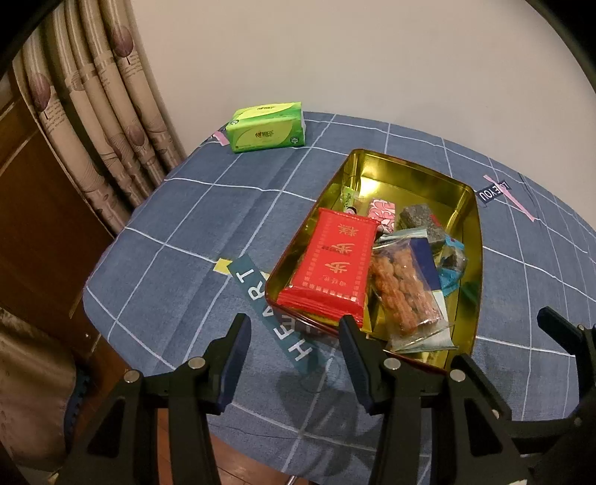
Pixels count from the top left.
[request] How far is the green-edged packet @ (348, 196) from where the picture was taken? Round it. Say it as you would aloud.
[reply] twenty-eight centimetres
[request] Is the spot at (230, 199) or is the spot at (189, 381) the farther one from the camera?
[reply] the spot at (230, 199)
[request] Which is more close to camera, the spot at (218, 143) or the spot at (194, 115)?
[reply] the spot at (218, 143)
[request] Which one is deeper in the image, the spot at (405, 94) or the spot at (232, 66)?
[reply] the spot at (232, 66)
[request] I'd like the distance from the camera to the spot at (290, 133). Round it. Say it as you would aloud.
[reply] thirty-five centimetres
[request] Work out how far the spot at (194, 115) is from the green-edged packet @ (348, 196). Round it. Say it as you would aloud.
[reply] sixty-four centimetres
